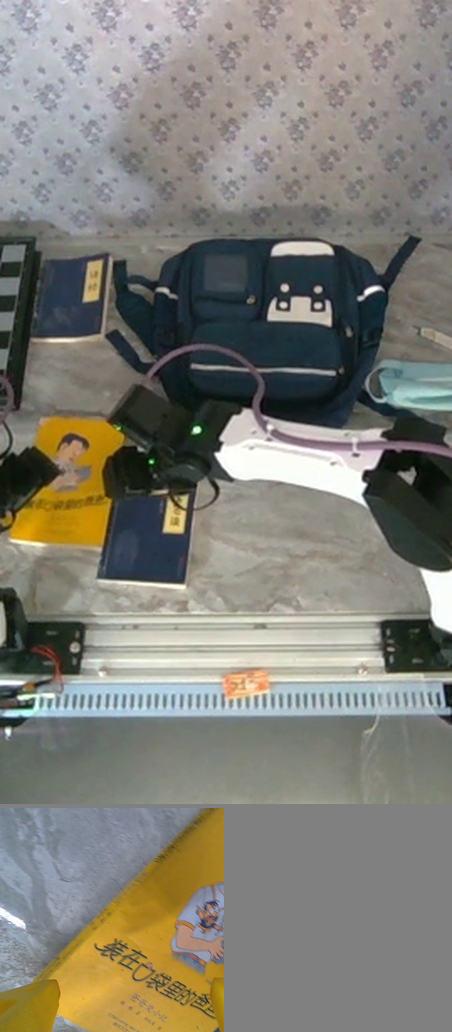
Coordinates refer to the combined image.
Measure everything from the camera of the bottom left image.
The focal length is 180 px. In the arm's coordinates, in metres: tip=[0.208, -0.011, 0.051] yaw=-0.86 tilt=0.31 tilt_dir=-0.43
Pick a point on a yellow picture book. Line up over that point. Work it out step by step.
Yellow picture book: at (166, 948)
Spot straight below the gripper: (121, 961)
Offset right in the image ≈ 0.032 m
Offset up in the image ≈ 0.004 m
Image right, in the arm's axes = (cos(yaw), sin(yaw)) = (cos(-0.86), sin(-0.86)) = (0.652, -0.758)
Image up, in the arm's axes = (-sin(yaw), cos(yaw)) = (0.758, 0.652)
Move = offset right × image right + offset up × image up = 0.032 × (0.652, -0.758) + 0.004 × (0.758, 0.652) = (0.024, -0.022) m
Target = tip + move = (0.208, -0.011) + (0.024, -0.022) = (0.232, -0.033) m
Length of the move = √(0.024² + (-0.022)²) = 0.033 m
Lined up before moving (within 0.02 m)? 0.033 ≥ 0.02, so no
